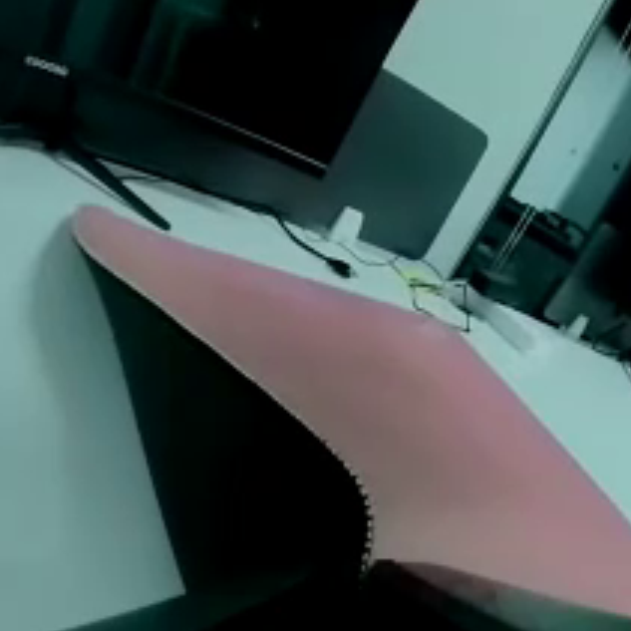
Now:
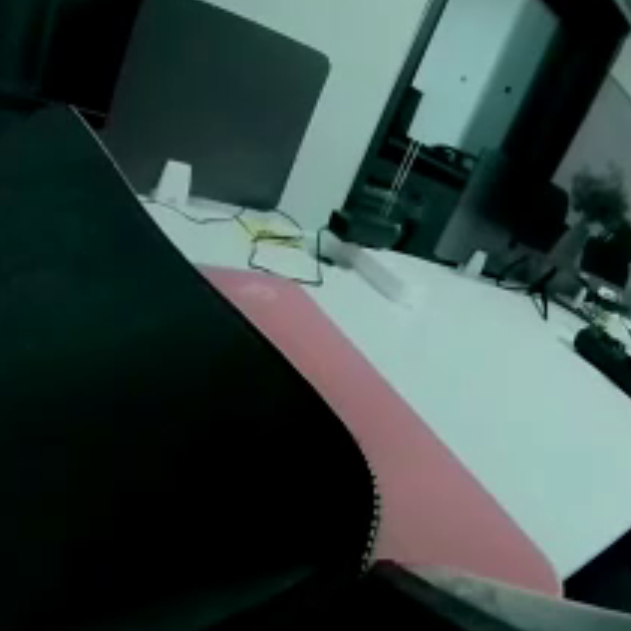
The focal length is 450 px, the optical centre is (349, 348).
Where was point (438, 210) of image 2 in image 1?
[541, 272]
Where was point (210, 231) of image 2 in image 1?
[375, 273]
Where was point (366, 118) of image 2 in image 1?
[493, 183]
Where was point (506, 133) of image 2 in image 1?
[605, 204]
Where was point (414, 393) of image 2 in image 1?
[554, 431]
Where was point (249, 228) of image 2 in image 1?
[403, 275]
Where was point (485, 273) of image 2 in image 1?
[584, 337]
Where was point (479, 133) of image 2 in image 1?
[578, 201]
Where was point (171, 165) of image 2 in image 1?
[348, 211]
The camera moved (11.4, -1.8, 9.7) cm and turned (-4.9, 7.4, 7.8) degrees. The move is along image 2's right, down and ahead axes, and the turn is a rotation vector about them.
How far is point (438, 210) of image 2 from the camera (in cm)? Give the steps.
Match in image 1: (541, 272)
Lens distortion: too large to triangulate
Depth: about 125.3 cm
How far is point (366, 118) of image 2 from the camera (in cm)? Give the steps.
Match in image 1: (493, 183)
Lens distortion: too large to triangulate
Depth: about 92.3 cm
